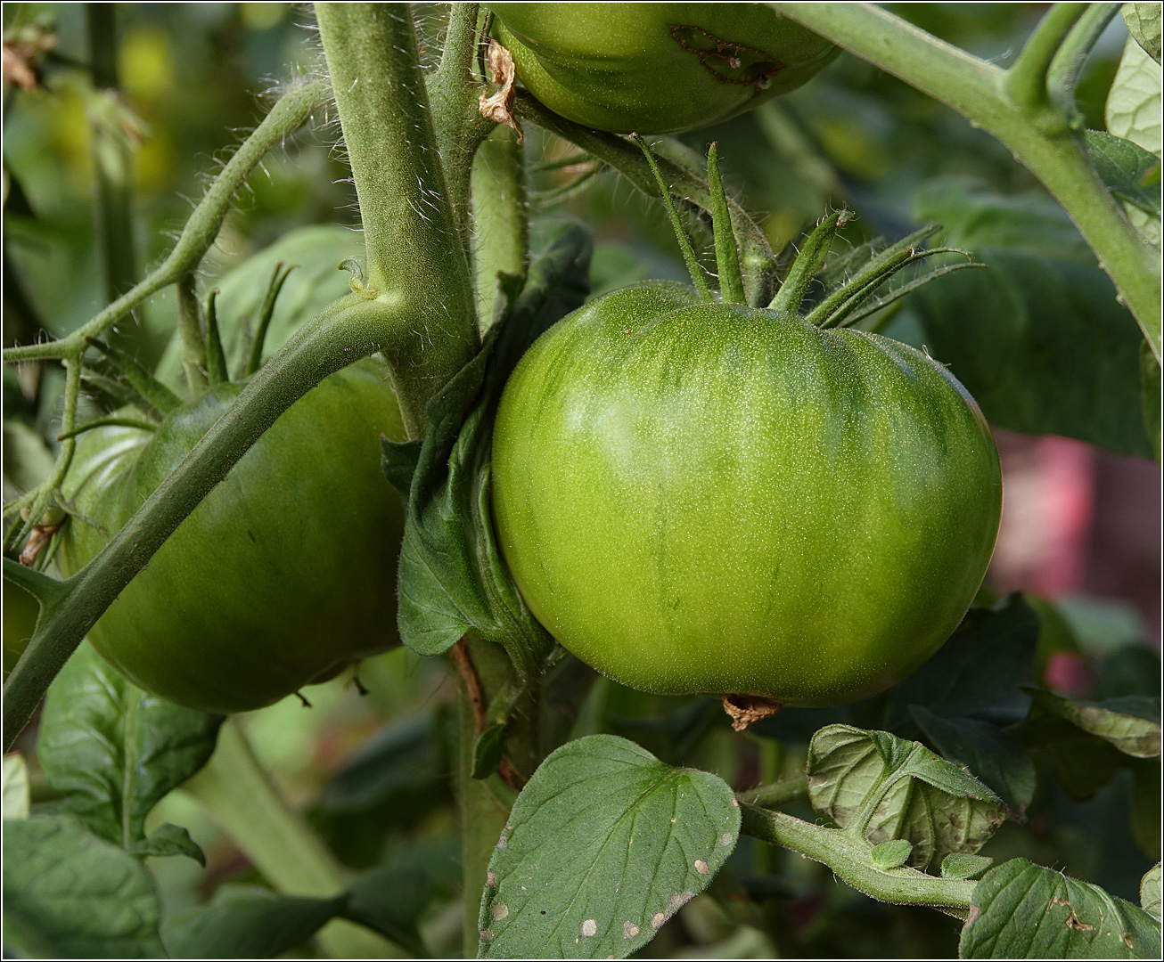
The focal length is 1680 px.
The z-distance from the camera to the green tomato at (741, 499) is 0.270 metres.
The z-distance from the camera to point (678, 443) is 0.272 metres.
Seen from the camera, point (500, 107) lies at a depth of 0.298 metres.
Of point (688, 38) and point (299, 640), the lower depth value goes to point (688, 38).
